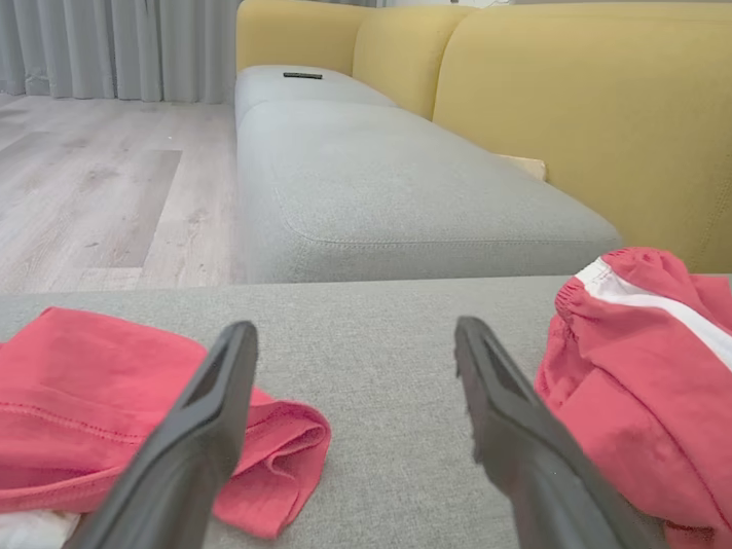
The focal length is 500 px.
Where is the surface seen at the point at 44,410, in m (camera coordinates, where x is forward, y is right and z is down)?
(0.204, -0.136, 0.058)

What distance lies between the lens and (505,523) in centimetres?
23.1

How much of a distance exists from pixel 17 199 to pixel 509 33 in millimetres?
1528

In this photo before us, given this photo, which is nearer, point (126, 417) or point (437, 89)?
point (126, 417)

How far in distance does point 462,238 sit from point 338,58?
7.712 feet

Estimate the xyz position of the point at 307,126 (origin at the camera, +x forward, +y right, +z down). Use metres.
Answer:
(1.114, -0.128, -0.325)

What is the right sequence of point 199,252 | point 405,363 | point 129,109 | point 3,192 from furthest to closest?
point 129,109 > point 3,192 > point 199,252 > point 405,363

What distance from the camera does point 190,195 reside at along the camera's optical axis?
1744mm

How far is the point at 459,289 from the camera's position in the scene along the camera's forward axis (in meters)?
0.47

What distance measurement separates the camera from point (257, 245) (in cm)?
76.8

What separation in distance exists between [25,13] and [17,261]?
2748 mm

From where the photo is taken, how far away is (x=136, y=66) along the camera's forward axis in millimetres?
3323

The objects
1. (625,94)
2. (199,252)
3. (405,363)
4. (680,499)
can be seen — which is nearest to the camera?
(680,499)

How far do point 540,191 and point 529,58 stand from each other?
453mm

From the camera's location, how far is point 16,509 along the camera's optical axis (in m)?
0.17

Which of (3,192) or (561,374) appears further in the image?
(3,192)

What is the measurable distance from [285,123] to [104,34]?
278.8cm

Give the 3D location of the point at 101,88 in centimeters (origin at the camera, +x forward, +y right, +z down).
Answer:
(332.9, -177.6, -124.8)

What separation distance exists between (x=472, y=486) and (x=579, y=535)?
7.98 inches

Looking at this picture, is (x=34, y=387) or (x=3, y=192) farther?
(x=3, y=192)

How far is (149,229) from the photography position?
1.44 metres

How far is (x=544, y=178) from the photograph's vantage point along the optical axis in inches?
42.29

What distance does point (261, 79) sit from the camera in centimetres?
204.2
